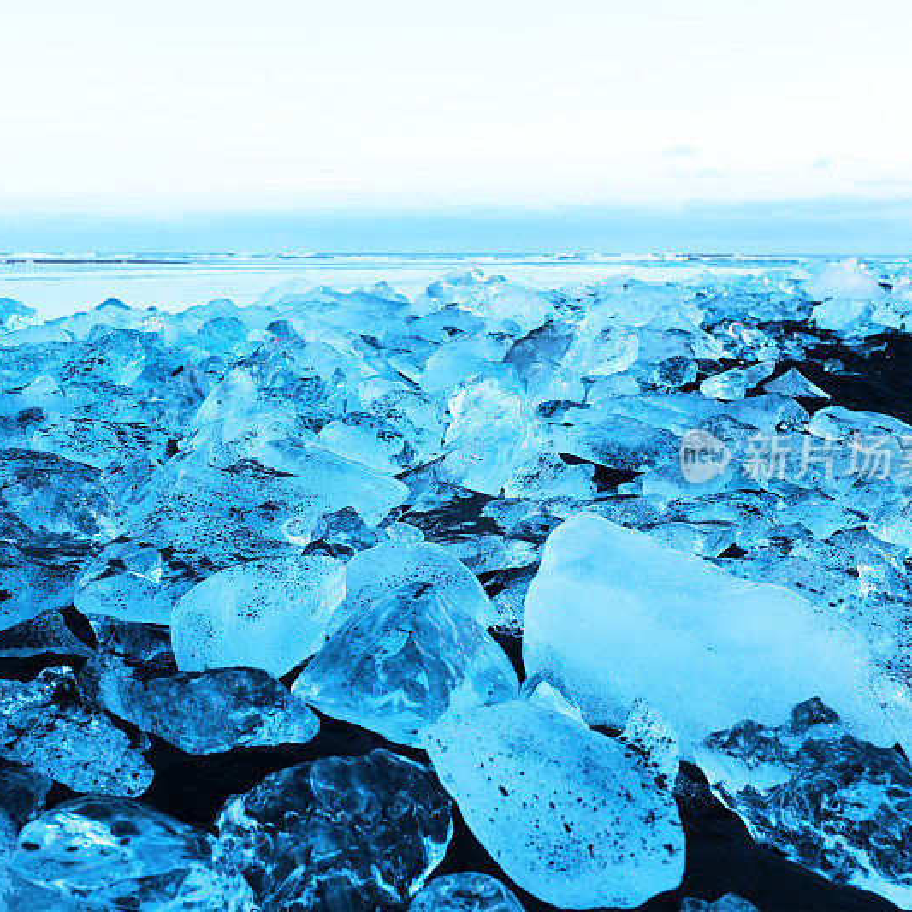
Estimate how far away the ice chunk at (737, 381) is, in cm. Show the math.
Edges: (699, 390), (775, 365)
True size: about 33.4 cm
Size in pixels = sqrt((775 - 699)^2 + (390 - 365)^2) = 80 px
Focal length: about 810 px
Depth = focal length * true size / size in pixels = 810 * 33.4 / 80 = 338.2 cm
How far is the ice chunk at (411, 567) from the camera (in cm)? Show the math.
Edges: (333, 615), (497, 617)
True size: about 28.1 cm
Size in pixels = sqrt((497 - 333)^2 + (617 - 615)^2) = 164 px
Depth = focal length * true size / size in pixels = 810 * 28.1 / 164 = 138.8 cm
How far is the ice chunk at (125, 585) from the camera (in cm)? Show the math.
Edges: (86, 575), (191, 586)
True size: about 18.2 cm
Size in pixels = sqrt((191 - 86)^2 + (586 - 575)^2) = 106 px
Depth = focal length * true size / size in pixels = 810 * 18.2 / 106 = 139.1 cm
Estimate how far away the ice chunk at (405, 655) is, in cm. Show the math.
Edges: (323, 714), (478, 622)
True size: about 25.9 cm
Size in pixels = sqrt((478 - 323)^2 + (714 - 622)^2) = 180 px
Depth = focal length * true size / size in pixels = 810 * 25.9 / 180 = 116.5 cm
